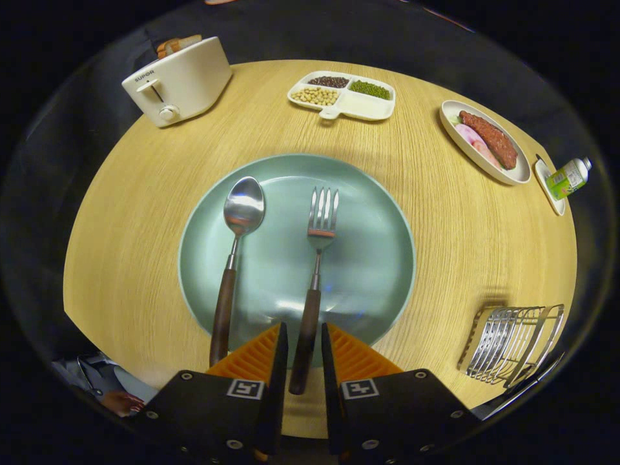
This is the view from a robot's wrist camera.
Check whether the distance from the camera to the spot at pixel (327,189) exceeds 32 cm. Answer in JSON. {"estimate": false}
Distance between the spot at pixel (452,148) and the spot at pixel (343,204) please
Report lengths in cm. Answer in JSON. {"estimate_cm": 21.5}
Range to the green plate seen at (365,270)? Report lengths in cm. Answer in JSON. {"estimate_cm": 18.2}
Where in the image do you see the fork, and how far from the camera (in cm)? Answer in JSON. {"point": [315, 270], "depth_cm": 17.8}
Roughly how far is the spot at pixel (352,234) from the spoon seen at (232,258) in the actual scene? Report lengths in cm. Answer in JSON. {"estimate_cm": 11.1}
